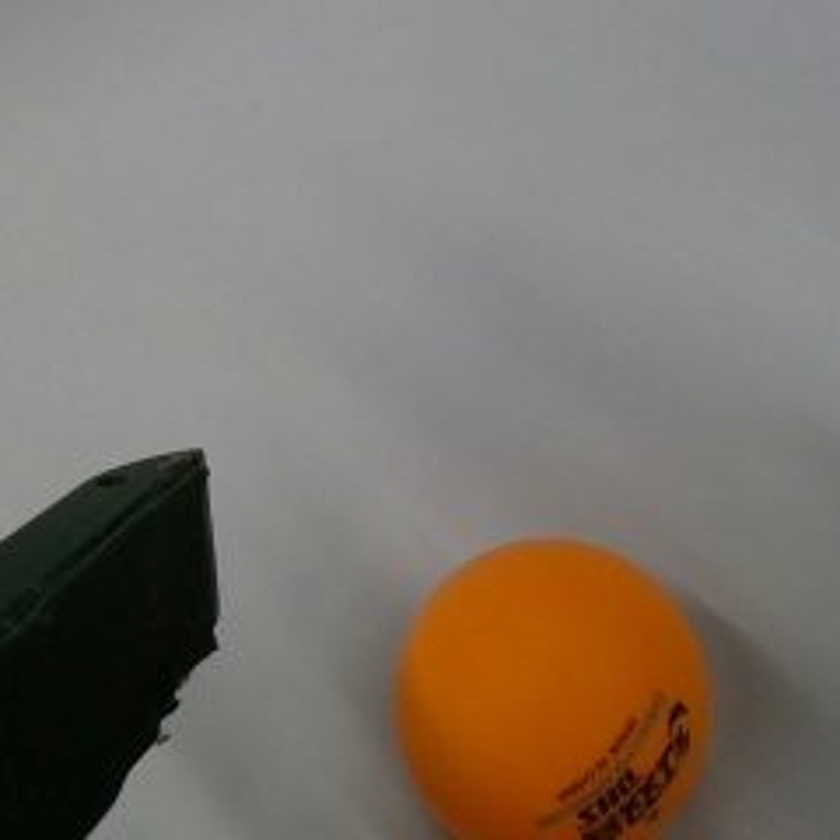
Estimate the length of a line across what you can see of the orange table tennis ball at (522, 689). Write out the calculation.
Physical size ~ 3.7 cm
Endpoints: (397, 689), (705, 689)
Apparent size = 705 - 397 = 308 px
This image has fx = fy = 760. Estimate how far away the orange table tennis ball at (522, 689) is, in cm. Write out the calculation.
Distance from the camera = focal length * physical size / apparent size = 760 * 3.7 / 308 = 9.1 cm
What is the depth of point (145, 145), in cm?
17.5
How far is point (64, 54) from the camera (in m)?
0.19
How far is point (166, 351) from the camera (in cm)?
14.8
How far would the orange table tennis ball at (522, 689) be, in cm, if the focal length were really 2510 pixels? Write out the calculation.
Distance from the camera = focal length * physical size / apparent size = 2510 * 3.7 / 308 = 30.2 cm
